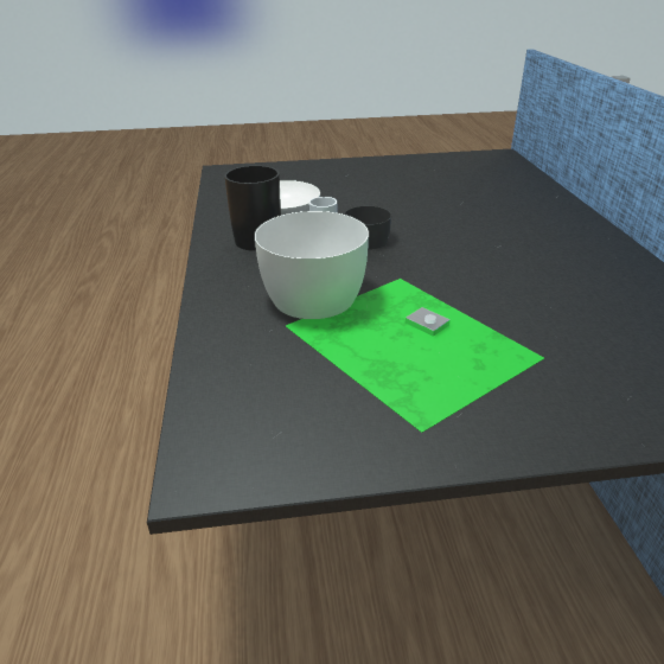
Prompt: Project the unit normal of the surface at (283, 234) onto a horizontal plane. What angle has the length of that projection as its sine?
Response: Approx. 87 degrees.

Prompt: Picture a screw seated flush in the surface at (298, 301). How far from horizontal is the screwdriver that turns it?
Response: Approx. 14 degrees.

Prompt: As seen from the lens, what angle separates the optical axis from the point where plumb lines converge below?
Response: Approx. 56 degrees.

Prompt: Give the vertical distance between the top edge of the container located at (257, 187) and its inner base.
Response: Approx. 16.6 centimetres.

